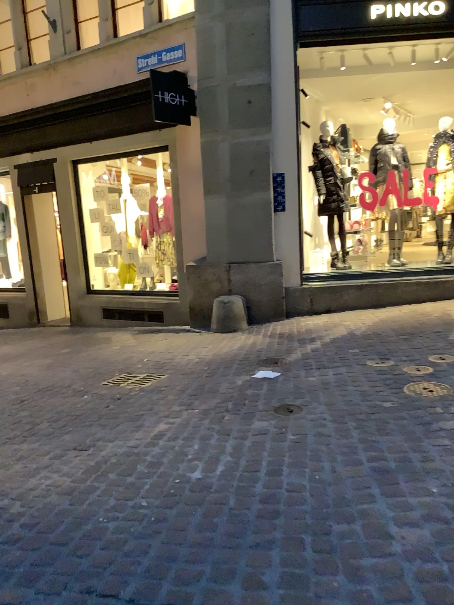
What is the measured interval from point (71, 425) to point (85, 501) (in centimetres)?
110

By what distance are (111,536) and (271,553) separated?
0.64 meters

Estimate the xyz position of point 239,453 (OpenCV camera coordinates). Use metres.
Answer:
(0.07, 0.82, 2.62)

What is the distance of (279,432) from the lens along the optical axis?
2846 mm

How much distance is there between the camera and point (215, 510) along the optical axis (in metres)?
2.08

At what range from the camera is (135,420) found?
327 cm

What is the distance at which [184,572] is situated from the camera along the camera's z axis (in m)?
1.72

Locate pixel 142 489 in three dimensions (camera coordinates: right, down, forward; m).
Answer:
(-0.39, 0.89, 2.32)

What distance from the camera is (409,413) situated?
2.89m

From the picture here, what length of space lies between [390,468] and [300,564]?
2.58 feet

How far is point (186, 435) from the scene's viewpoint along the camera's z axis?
2.95 metres

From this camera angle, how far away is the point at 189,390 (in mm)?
3805

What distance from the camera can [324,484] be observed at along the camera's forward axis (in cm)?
221

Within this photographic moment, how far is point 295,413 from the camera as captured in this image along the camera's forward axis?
122 inches

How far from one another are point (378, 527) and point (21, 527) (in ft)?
4.73

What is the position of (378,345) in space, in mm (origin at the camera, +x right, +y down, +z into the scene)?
(1346, 435, 4434)
